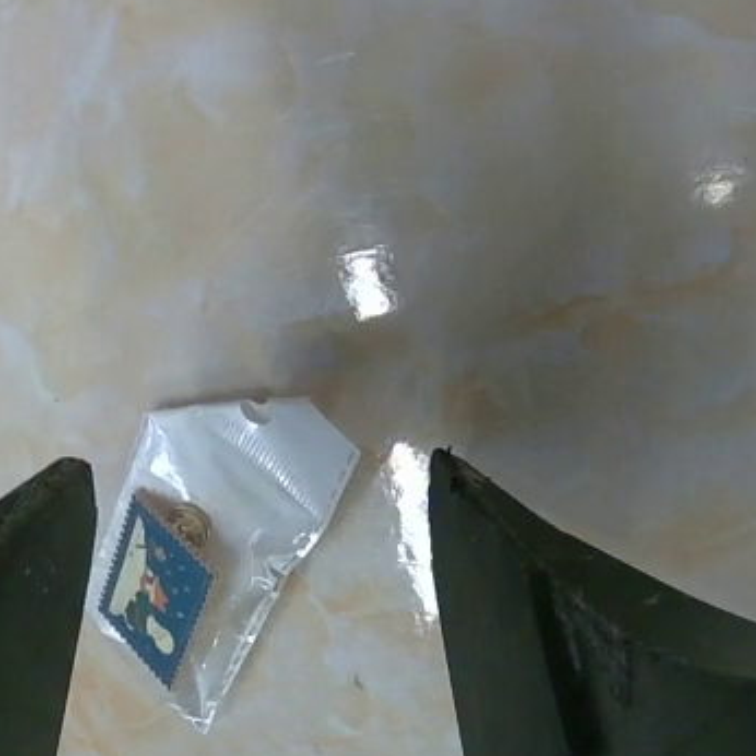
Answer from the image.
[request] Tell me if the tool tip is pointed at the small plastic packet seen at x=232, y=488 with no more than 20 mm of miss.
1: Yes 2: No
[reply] 2
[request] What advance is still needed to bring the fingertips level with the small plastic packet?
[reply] 17 mm
